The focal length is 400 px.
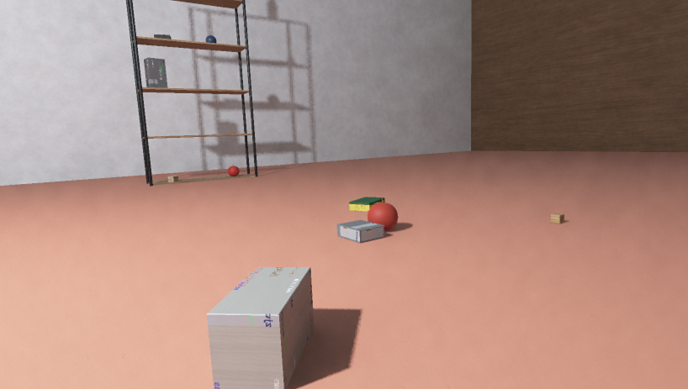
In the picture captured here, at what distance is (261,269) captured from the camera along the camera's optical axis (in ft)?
1.53

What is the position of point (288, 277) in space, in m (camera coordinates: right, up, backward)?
(-0.061, -0.091, -0.434)

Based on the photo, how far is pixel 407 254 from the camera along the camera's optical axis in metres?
0.75

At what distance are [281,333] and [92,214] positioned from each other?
1278 mm

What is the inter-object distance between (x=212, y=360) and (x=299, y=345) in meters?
0.09

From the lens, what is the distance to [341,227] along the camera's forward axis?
0.89 metres

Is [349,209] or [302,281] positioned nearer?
[302,281]

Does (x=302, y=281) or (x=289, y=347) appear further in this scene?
(x=302, y=281)

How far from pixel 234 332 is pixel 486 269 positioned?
1.459 ft

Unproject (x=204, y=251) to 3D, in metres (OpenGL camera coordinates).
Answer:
(-0.289, -0.119, -0.830)

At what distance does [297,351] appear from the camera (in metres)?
0.40

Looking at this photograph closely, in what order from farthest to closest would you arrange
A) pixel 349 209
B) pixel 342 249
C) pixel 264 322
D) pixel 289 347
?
pixel 349 209 → pixel 342 249 → pixel 289 347 → pixel 264 322

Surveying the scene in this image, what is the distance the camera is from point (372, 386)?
35.7 cm

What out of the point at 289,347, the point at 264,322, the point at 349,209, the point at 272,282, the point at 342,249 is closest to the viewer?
the point at 264,322

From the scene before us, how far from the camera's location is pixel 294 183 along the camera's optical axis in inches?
80.72

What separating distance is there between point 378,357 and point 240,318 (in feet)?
0.48

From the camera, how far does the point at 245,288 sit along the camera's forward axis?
407mm

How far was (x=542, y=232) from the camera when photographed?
34.18 inches

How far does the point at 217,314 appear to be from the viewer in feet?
1.15

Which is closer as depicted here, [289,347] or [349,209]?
[289,347]

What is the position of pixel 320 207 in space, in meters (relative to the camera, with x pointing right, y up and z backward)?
(-0.075, -0.044, -1.295)

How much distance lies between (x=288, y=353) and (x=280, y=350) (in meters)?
0.03

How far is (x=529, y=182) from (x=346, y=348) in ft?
4.98
